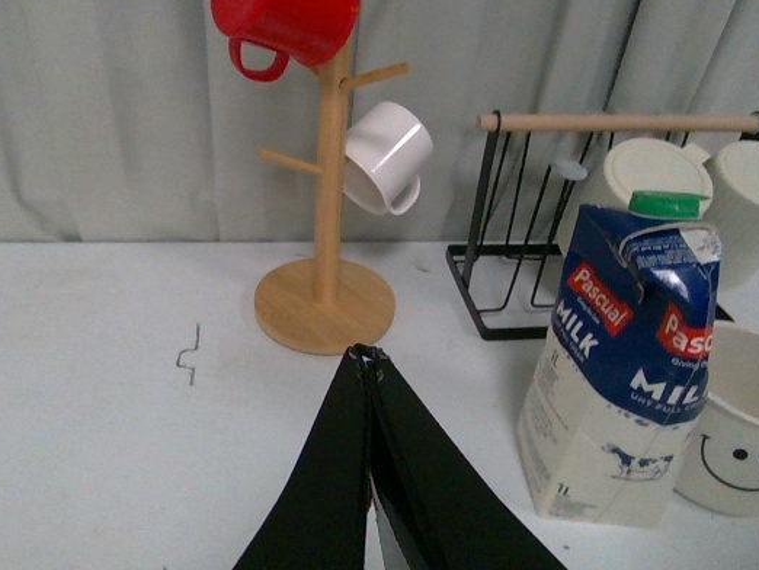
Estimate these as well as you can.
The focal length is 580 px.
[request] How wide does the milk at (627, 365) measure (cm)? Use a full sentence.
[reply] The breadth of the milk at (627, 365) is about 9.1 cm.
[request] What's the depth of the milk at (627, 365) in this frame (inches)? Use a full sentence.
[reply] The estimated depth of the milk at (627, 365) from the camera is 11.2 in.
